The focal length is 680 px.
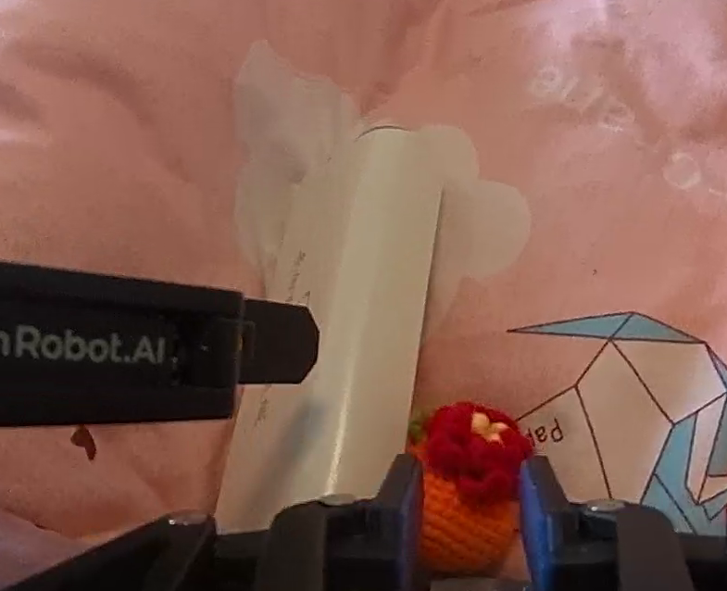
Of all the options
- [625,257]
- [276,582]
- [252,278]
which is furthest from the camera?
[252,278]

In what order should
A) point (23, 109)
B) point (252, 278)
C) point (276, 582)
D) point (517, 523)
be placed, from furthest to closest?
point (252, 278) > point (23, 109) > point (517, 523) > point (276, 582)

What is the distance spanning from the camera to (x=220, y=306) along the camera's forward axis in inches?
3.78

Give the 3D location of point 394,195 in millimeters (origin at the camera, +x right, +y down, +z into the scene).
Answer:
(11, -36, 248)

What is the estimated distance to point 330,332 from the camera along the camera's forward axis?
21.8 cm

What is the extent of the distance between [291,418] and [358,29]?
0.20 metres

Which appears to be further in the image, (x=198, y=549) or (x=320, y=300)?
(x=320, y=300)

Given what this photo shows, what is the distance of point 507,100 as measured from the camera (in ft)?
0.92

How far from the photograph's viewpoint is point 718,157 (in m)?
0.25

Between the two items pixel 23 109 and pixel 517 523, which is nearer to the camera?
pixel 517 523

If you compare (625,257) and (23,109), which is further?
(625,257)

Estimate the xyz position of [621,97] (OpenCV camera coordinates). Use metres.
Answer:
(0.104, -0.083, 0.266)

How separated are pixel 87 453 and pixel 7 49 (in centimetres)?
14.2

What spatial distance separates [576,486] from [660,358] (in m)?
0.05

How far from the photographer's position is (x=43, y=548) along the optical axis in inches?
6.23

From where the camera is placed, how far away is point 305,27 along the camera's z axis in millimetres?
305

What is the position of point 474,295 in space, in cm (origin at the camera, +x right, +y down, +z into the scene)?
(3.8, 0.0, 23.8)

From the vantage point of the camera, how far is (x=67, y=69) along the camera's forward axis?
0.727 ft

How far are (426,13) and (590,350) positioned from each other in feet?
0.68

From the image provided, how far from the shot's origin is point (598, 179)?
248 mm

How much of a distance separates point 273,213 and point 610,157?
0.13 metres

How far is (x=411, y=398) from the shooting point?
21.0 centimetres

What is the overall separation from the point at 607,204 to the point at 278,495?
0.502 ft
